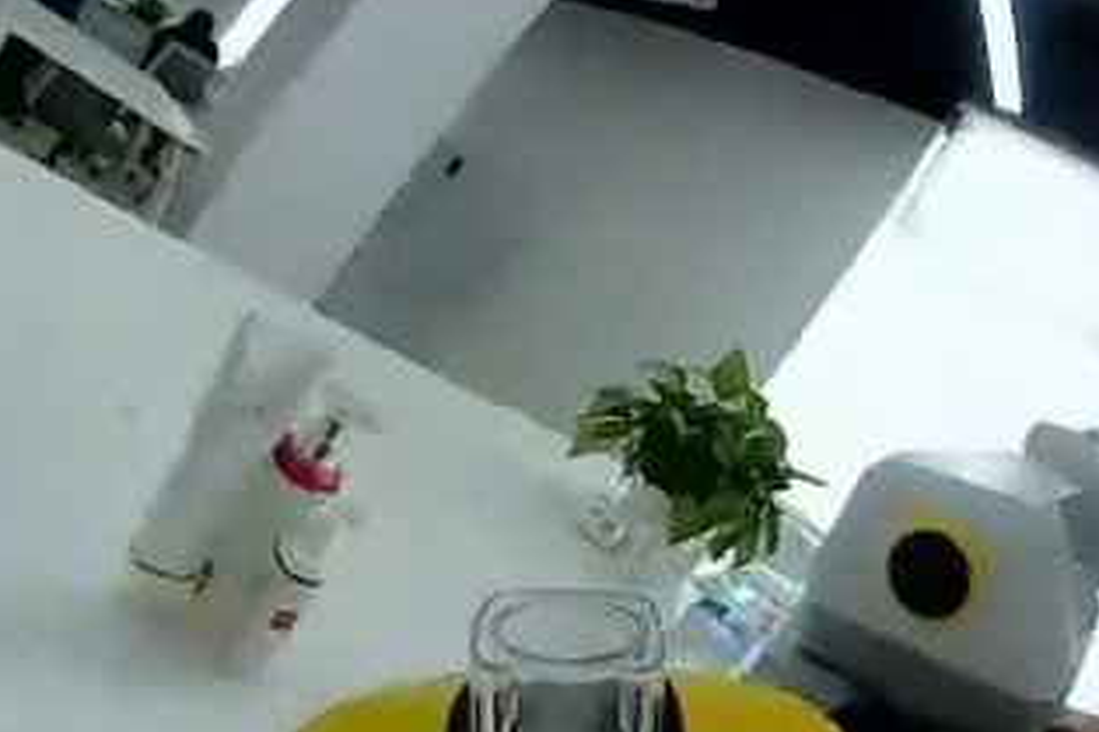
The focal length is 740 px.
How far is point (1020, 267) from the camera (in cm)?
225.1
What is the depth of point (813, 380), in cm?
252.3
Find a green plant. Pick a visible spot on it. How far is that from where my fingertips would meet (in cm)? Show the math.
Where the fingertips would meet: pixel (539, 626), depth ≈ 12.4 cm
Green plant: pixel (687, 432), depth ≈ 109.2 cm
Ahead = object depth − fingertip depth = 109.2 − 12.4 = 96.8 cm
Right of the fingertips ≈ 20.2 cm
Down from the fingertips ≈ 8.7 cm
Straight-line distance = √(ahead² + right² + down²) = √(96.8² + 20.2² + 8.7²) = 99.3 cm
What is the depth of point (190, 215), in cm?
256.8
